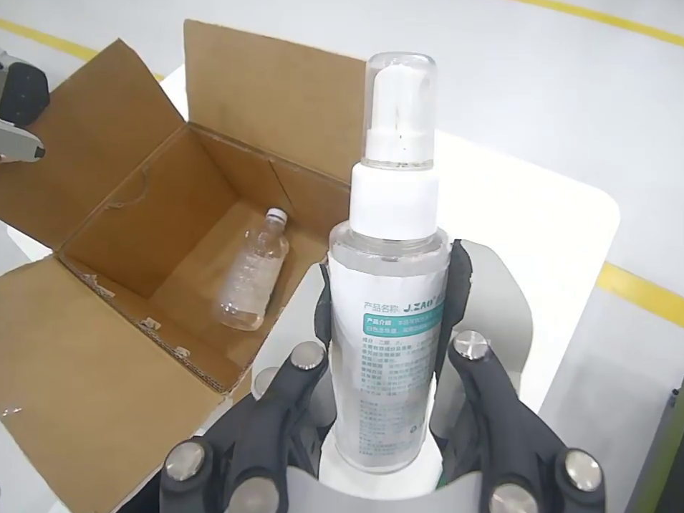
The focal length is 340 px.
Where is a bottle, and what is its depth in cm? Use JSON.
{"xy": [390, 254], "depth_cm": 9.3}
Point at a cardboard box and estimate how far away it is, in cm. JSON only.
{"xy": [145, 202], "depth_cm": 45.3}
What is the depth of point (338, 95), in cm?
33.6
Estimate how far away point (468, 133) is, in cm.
142.3
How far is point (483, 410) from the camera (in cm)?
7.1
